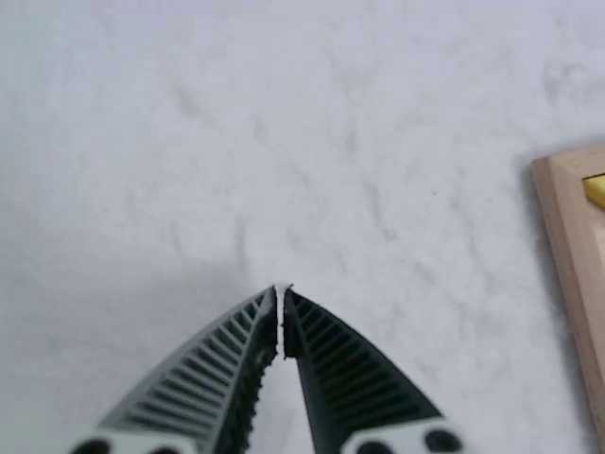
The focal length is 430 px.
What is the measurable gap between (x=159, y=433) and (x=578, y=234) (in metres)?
0.13

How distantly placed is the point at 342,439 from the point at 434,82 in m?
0.11

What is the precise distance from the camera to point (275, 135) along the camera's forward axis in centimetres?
13.6

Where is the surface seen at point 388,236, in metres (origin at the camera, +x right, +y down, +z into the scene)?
(0.028, 0.003, 0.138)

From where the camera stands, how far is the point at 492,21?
14.1 cm

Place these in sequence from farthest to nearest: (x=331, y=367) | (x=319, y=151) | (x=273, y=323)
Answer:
(x=319, y=151)
(x=273, y=323)
(x=331, y=367)

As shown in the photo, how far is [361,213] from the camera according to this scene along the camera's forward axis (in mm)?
137

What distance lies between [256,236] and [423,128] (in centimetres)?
6.5

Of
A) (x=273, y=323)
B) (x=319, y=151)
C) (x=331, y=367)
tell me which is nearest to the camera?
(x=331, y=367)

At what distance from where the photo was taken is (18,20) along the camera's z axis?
13.1 centimetres

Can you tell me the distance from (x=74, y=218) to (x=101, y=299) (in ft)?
0.09

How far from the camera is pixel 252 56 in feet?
0.44

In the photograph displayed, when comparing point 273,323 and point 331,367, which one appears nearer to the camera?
point 331,367

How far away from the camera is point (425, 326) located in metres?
0.14

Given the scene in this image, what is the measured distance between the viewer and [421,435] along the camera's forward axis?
0.07m

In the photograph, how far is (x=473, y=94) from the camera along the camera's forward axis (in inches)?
5.51

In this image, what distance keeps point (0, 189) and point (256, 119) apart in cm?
8.1

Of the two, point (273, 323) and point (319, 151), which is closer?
point (273, 323)

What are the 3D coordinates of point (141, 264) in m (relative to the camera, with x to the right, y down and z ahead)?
(-0.050, 0.011, 0.132)

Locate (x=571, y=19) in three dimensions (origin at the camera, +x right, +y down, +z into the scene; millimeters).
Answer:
(90, -70, 142)

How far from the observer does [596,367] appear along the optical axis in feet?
0.46

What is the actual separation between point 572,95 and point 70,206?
0.543ft
